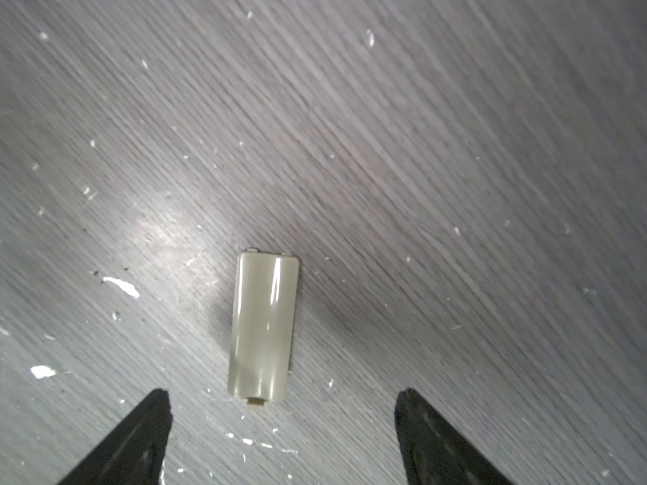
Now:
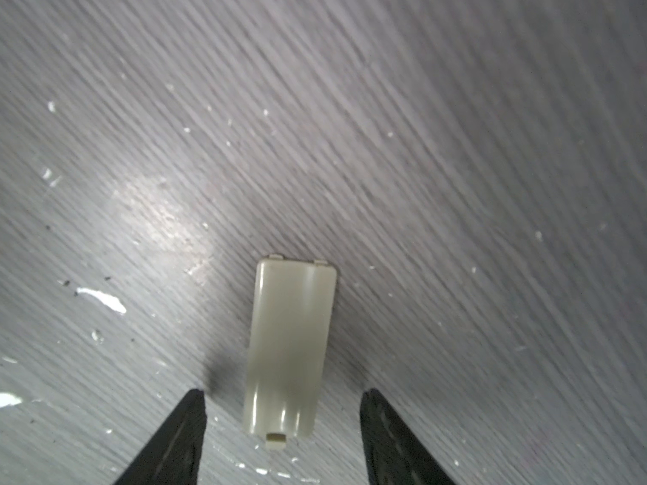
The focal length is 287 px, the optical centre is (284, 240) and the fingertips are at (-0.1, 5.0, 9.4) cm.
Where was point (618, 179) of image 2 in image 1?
[512, 185]
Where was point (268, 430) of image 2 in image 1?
[248, 395]
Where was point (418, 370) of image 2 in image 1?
[373, 347]
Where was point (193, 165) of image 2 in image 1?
[190, 182]
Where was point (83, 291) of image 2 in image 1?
[107, 279]
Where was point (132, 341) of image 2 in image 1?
[143, 320]
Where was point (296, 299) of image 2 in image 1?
[268, 284]
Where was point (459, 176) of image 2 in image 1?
[387, 185]
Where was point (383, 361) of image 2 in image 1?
[343, 339]
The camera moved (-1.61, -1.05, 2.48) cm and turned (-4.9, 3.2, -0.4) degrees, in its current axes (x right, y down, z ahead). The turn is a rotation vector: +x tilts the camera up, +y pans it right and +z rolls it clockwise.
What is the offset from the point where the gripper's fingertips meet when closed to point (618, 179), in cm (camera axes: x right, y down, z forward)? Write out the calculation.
Match in image 1: (512, 185)
Lens distortion: small
Corrected for the turn = (512, 185) rotated by (4.9, -3.2, 0.4) degrees = (491, 163)
Disparity in x = 491 - 618 = -127 px
Pixels from centre = 491 - 284 = 207 px
Depth = (focal length · move right - pixels from centre · move ahead) / disparity = (287 · (-1.61) - 207 · 2.48) / (-127) = (-462.07 - 513.36) / (-127) = -975.43 / (-127) = 7.7 cm
Right of the camera = (x - centre x) · depth / focal length = (618 - 284) · 7.7 / 287 = 9.0 cm
Down from the camera = (y - centre y) · depth / focal length = (179 - 240) · 7.7 / 287 = -1.6 cm
From the fingertips = (right, down, depth) - fingertips = (9.0, -1.6, 7.7) - (-0.1, 5.0, 9.4) = (9.1, -6.6, -1.7) cm
Between the fingers? no
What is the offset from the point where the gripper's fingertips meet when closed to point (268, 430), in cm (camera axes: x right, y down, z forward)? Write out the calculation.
Match in image 1: (248, 395)
Lens distortion: small
Corrected for the turn = (248, 395) rotated by (4.9, -3.2, 0.4) degrees = (232, 365)
Disparity in y = 365 - 430 = -65 px
Pixels from centre = 365 - 240 = 125 px
Depth = (focal length · move down - pixels from centre · move ahead) / disparity = (287 · (-1.05) - 125 · 2.48) / (-65) = (-301.35 - 310) / (-65) = -611.35 / (-65) = 9.4 cm
Right of the camera ≈ -0.5 cm
Down from the camera ≈ 5.9 cm
From the fingertips = (right, down, depth) - fingertips = (-0.5, 5.9, 9.4) - (-0.1, 5.0, 9.4) = (-0.4, 0.9, 0.0) cm
Between the fingers? yes
